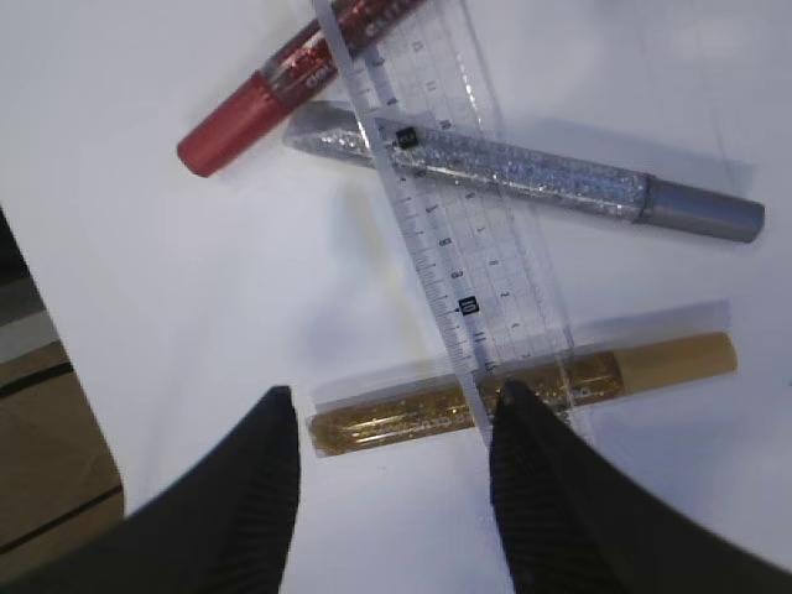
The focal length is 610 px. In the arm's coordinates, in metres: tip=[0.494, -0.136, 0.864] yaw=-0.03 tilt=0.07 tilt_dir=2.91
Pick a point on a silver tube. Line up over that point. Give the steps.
Silver tube: at (592, 188)
Going straight down, the gripper lands at: (404, 263)
Gap right in the image ≈ 0.050 m
Gap up in the image ≈ 0.027 m
Image right, in the arm's axes = (cos(yaw), sin(yaw)) = (cos(-0.03), sin(-0.03)) = (1.000, -0.030)
Image up, in the arm's axes = (-sin(yaw), cos(yaw)) = (0.030, 1.000)
Move = gap right × image right + gap up × image up = 0.050 × (1.000, -0.030) + 0.027 × (0.030, 1.000) = (0.051, 0.025) m
Goal = tip + move = (0.494, -0.136) + (0.051, 0.025) = (0.545, -0.111) m
Distance to move = √(0.051² + 0.025²) = 0.057 m
Lined up already (within 0.02 m)? 0.057 ≥ 0.02, so no
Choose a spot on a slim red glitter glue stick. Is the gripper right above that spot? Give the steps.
Slim red glitter glue stick: at (292, 77)
Going straight down, the gripper lands at: (404, 263)
Gap right in the image ≈ -0.030 m
Gap up in the image ≈ 0.054 m
Image right, in the arm's axes = (cos(yaw), sin(yaw)) = (cos(-0.03), sin(-0.03)) = (1.000, -0.030)
Image up, in the arm's axes = (-sin(yaw), cos(yaw)) = (0.030, 1.000)
Move = gap right × image right + gap up × image up = -0.030 × (1.000, -0.030) + 0.054 × (0.030, 1.000) = (-0.028, 0.055) m
Goal = tip + move = (0.494, -0.136) + (-0.028, 0.055) = (0.466, -0.081) m
Distance to move = √((-0.028)² + 0.055²) = 0.062 m
Lined up (within 0.02 m)? 0.062 ≥ 0.02, so no
